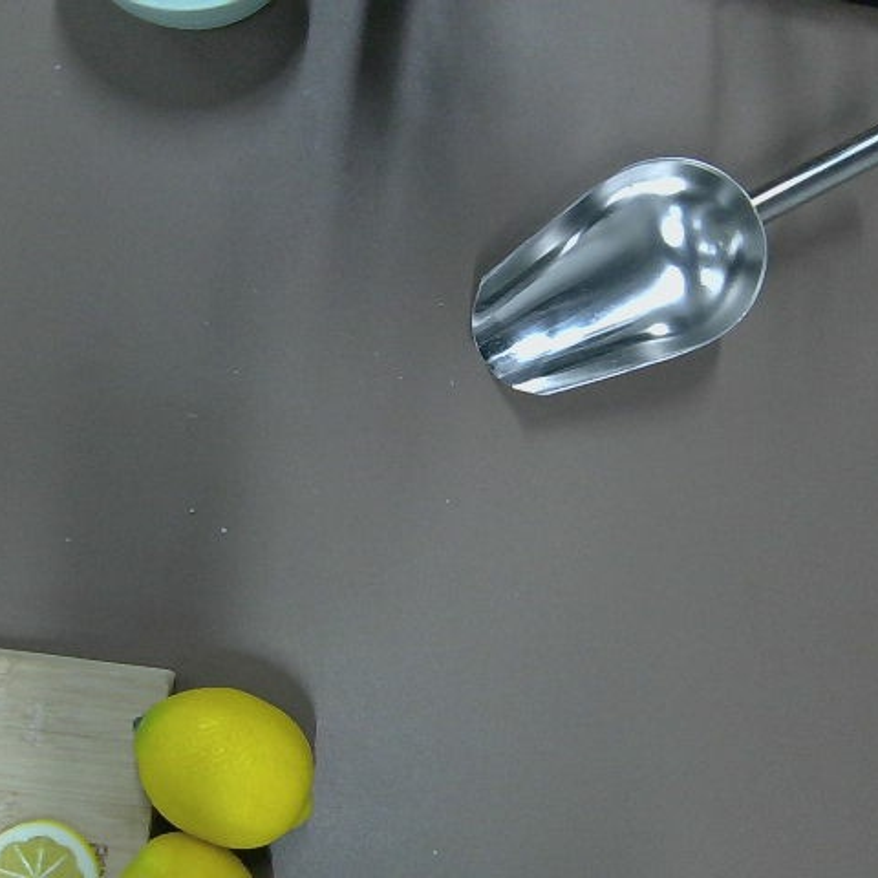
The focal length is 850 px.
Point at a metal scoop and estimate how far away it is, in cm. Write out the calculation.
Position in the image: (648, 269)
Edges: (655, 159), (746, 311)
Size in pixels = sqrt((746 - 655)^2 + (311 - 159)^2) = 177 px
Real size ≈ 8.8 cm
Depth = focal length * real size / size in pixels = 850 * 8.8 / 177 = 42.3 cm
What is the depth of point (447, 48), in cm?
46.3
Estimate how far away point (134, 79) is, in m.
0.45
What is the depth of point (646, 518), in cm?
45.2
